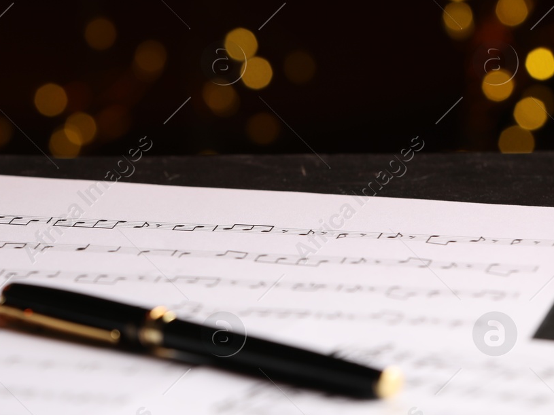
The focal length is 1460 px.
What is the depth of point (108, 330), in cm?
38.4
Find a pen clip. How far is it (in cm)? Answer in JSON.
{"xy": [60, 325], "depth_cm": 39.1}
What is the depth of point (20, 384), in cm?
37.0
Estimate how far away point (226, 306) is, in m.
0.40
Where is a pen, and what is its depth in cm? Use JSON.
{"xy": [190, 341], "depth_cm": 37.4}
